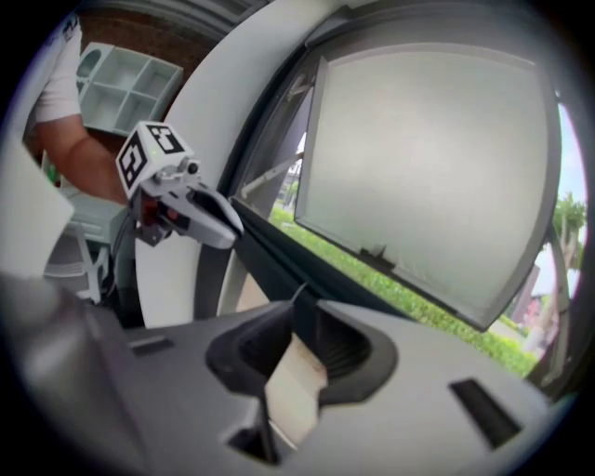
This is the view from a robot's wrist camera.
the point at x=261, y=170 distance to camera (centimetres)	49.4
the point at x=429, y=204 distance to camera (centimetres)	28.7
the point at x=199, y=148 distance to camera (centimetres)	35.3
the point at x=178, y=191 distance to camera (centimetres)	13.4
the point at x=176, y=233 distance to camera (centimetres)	40.6
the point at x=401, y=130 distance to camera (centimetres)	29.7
